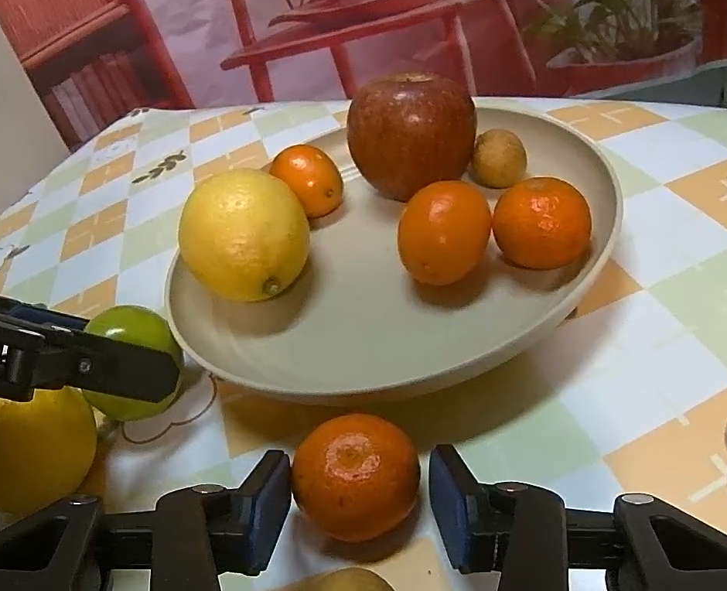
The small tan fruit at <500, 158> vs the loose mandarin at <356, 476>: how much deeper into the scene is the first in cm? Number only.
12.3

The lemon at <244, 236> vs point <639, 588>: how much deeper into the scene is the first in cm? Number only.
15.8

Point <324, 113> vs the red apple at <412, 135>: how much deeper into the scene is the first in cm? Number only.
17.8

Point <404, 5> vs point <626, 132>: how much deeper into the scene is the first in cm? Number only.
49.8

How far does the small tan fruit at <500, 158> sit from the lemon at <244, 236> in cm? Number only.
11.9

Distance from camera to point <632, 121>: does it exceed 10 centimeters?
yes

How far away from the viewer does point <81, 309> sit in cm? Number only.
30.6

